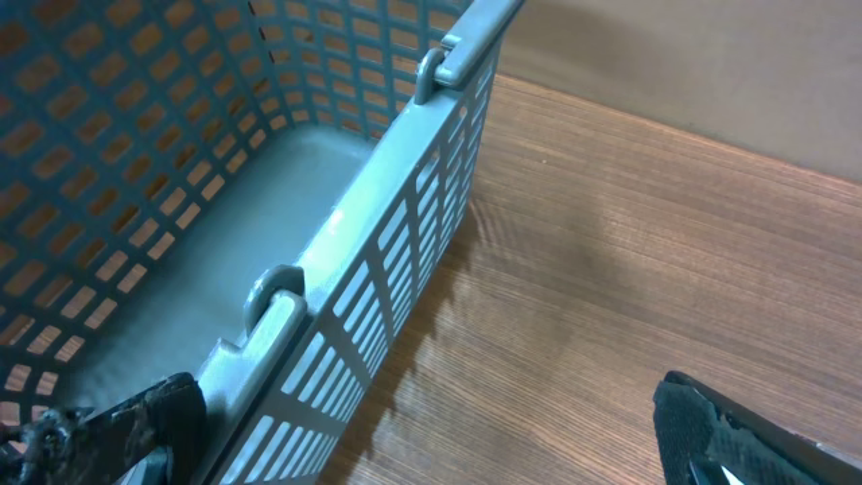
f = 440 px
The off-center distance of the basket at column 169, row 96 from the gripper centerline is 9 in to the left.
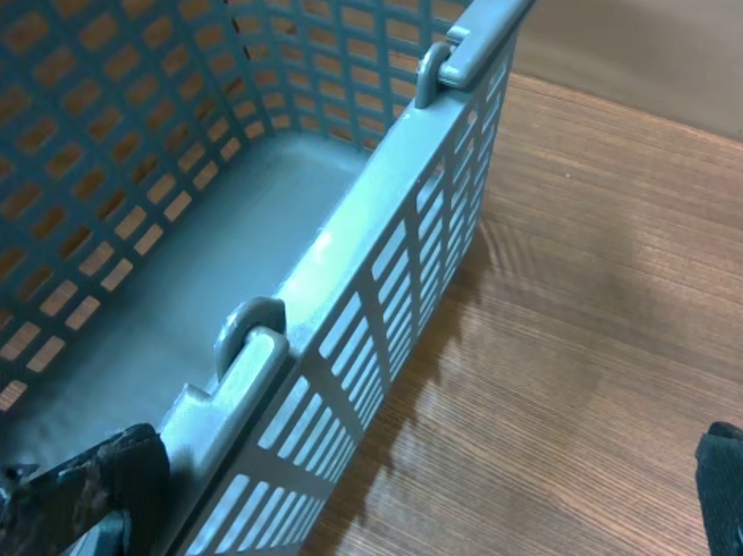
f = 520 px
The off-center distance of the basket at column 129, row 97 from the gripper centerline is 8 in to the left.
